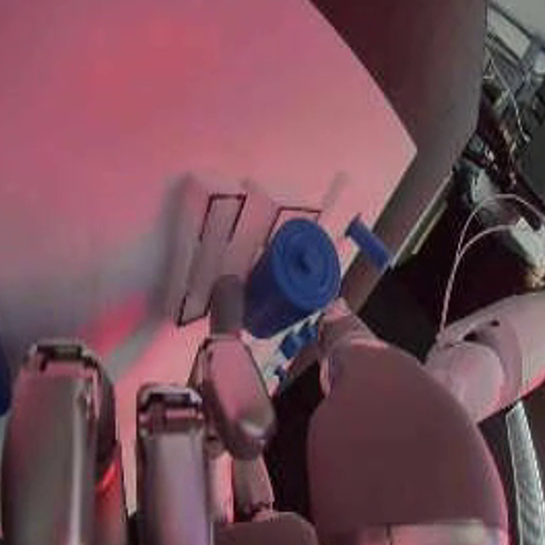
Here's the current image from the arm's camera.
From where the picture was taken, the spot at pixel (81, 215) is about 7.6 centimetres away.
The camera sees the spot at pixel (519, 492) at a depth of 139.9 centimetres.
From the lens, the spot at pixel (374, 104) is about 16.9 centimetres away.
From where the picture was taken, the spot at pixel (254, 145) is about 11.8 centimetres away.
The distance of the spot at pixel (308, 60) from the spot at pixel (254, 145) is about 3.8 centimetres.
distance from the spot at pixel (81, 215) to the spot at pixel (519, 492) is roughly 281.5 centimetres
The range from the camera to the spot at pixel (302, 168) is 15.4 centimetres.
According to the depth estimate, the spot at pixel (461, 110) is 34.6 centimetres from the camera.
